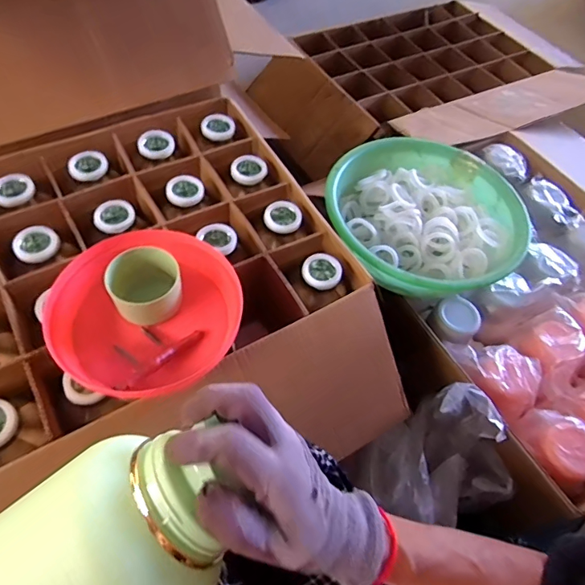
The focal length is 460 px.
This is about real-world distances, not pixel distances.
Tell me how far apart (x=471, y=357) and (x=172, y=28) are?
0.771m

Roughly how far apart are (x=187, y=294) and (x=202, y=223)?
154 millimetres

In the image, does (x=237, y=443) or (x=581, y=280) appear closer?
(x=237, y=443)

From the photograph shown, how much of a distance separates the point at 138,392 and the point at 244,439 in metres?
0.295

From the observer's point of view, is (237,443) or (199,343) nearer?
(237,443)

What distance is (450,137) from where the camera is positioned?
112.3 cm

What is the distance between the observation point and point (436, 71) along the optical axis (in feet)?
4.518

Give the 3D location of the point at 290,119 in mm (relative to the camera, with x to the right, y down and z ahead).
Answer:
(-6, -530, 1397)

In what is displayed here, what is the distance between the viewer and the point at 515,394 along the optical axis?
2.445 ft

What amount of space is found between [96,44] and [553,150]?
1.160 m

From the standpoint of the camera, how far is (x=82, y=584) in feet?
0.788

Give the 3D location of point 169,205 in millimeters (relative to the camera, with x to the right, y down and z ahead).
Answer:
(-198, -141, 736)

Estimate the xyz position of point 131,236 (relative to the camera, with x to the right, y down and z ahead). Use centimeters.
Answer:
(-21.7, -7.5, 61.6)

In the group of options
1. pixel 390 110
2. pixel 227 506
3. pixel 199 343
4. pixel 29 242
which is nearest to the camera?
pixel 227 506

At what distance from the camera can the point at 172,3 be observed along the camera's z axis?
78.8cm

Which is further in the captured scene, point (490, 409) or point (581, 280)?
point (581, 280)

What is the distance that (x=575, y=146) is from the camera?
120.6cm

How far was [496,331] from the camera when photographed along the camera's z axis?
913 millimetres

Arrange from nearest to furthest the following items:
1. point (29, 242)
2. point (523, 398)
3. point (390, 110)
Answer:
point (29, 242) → point (523, 398) → point (390, 110)

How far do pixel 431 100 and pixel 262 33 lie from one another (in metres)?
0.505

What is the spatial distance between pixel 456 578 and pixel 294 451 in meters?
0.157

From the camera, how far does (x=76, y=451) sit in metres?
0.499

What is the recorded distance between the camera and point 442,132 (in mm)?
1136
